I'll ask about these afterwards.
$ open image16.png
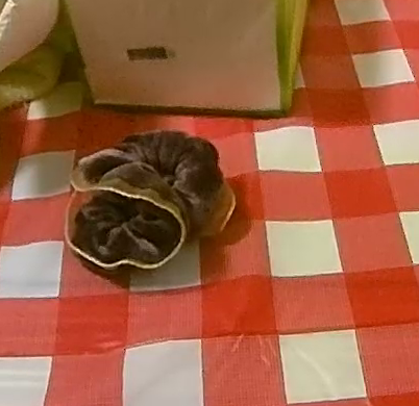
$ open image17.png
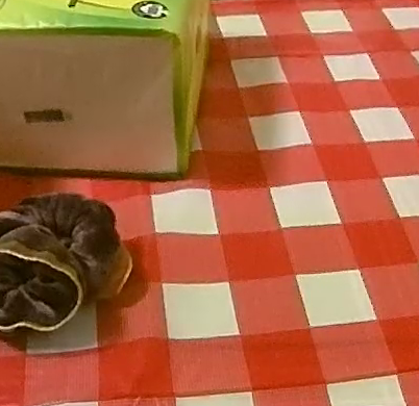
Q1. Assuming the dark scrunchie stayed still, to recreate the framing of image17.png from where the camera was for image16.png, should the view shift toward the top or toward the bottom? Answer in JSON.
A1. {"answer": "toward the top"}

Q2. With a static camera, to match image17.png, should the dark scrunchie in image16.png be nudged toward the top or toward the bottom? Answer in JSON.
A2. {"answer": "toward the bottom"}

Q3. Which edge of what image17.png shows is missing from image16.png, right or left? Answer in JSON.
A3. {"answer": "right"}

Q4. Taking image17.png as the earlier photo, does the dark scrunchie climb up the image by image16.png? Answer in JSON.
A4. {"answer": "yes"}

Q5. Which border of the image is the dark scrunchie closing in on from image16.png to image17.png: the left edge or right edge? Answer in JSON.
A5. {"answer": "left edge"}

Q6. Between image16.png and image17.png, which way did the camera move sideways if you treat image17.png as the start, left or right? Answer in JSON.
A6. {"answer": "left"}

